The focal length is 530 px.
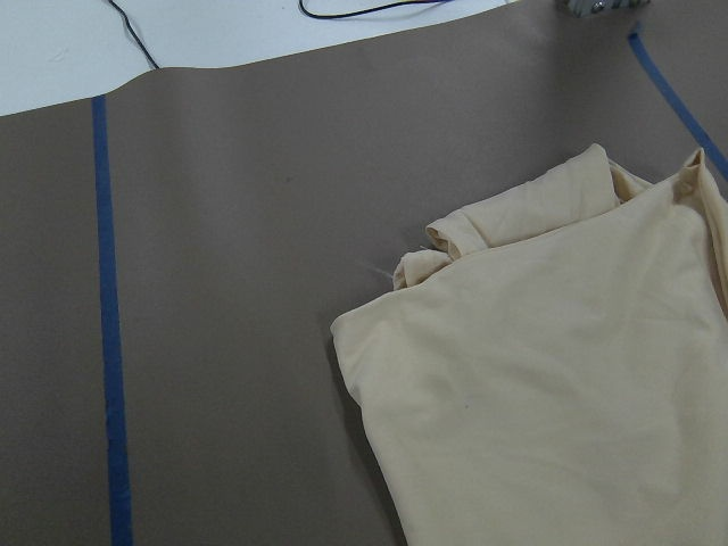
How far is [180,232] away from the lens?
13.13 inches

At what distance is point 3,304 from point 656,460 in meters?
0.371

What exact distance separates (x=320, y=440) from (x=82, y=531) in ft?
0.400

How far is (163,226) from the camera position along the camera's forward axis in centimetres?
33.6

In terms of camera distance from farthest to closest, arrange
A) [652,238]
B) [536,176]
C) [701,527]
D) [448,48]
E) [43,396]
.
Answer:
[448,48]
[536,176]
[652,238]
[43,396]
[701,527]

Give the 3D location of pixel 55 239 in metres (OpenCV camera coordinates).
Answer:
(-0.195, -0.023, 0.334)

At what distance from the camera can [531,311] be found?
30.2 centimetres

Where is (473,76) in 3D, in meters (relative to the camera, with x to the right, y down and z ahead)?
(0.080, -0.147, 0.390)

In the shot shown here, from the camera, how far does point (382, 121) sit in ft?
1.221

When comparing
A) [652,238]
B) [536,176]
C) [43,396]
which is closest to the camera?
[43,396]

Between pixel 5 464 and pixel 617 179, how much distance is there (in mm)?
389

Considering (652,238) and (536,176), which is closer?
(652,238)

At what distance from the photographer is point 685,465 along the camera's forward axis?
26.0 centimetres

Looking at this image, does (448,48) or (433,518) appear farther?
(448,48)

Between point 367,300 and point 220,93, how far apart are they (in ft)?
0.654

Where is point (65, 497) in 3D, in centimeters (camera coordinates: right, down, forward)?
(-14.9, 11.1, 26.3)

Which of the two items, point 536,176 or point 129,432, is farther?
point 536,176

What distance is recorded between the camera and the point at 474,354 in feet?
0.954

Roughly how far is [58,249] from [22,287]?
30 mm

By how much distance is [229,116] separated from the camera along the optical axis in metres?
0.378

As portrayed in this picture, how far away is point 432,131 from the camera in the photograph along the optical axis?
36.7 centimetres

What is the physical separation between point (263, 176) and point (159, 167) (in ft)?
0.235

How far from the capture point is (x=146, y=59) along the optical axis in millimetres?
558
